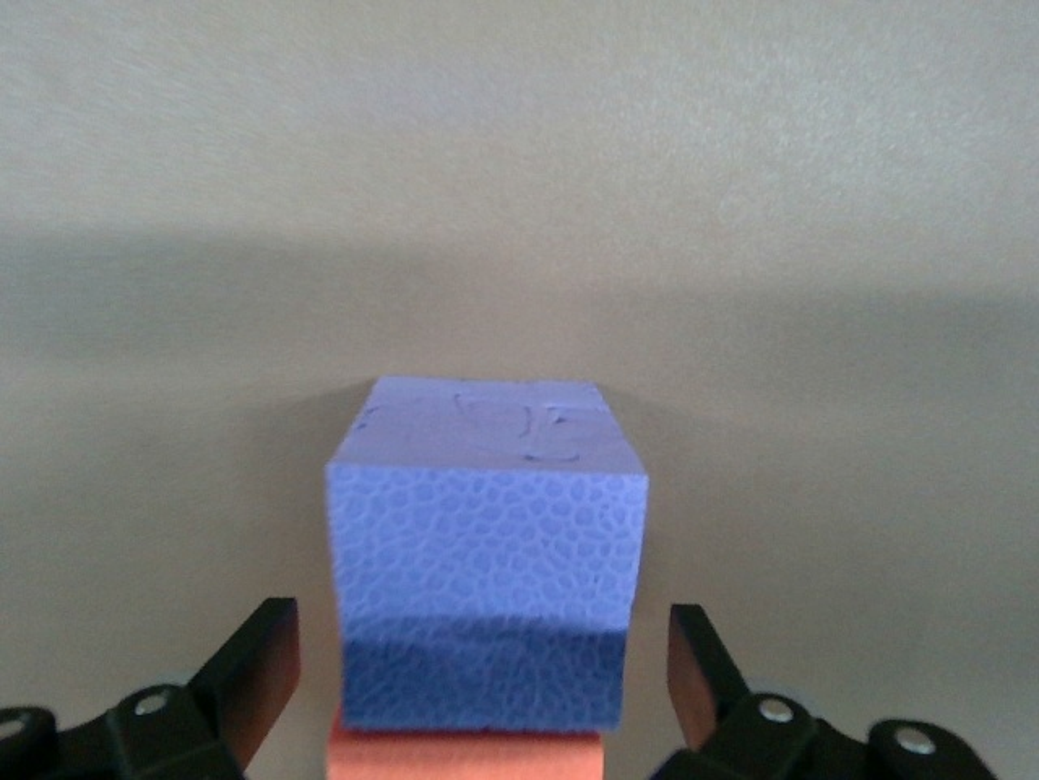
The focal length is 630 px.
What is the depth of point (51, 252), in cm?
15.6
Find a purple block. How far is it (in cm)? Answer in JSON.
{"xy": [489, 499], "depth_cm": 11.6}
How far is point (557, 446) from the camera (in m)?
0.129
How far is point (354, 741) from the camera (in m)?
0.131
